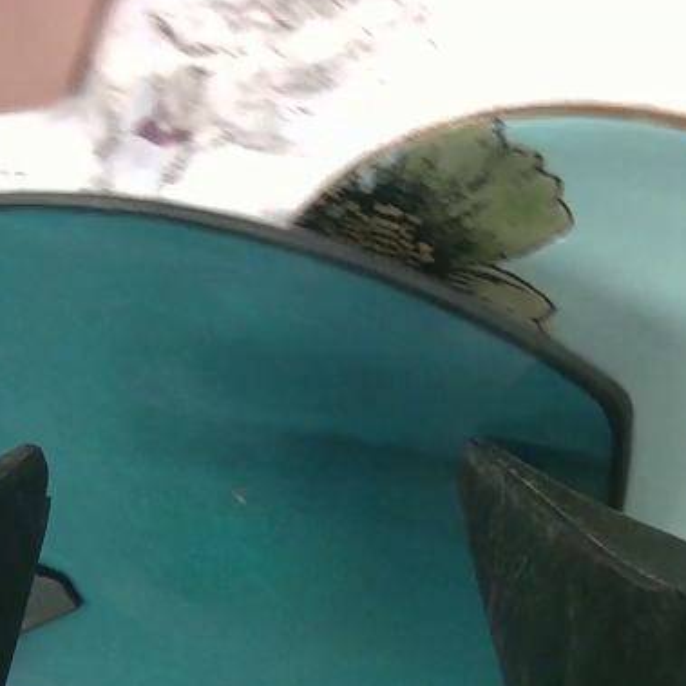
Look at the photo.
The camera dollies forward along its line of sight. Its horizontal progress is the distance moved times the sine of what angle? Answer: 33°
